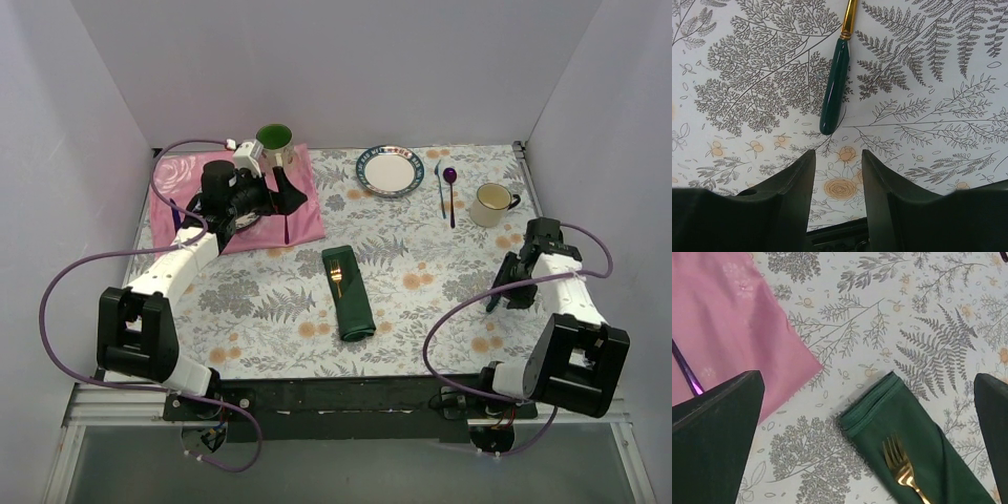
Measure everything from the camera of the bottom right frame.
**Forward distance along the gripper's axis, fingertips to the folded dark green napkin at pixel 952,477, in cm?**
Roughly 4.2 cm ahead of the tips.

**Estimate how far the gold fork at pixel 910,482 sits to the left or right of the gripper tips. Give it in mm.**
It comes to 40 mm right.

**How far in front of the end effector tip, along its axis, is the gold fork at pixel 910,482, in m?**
Approximately 0.036 m.

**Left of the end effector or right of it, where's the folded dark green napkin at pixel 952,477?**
Easy: right.

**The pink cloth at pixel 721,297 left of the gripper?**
yes

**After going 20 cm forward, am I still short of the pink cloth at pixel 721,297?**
no

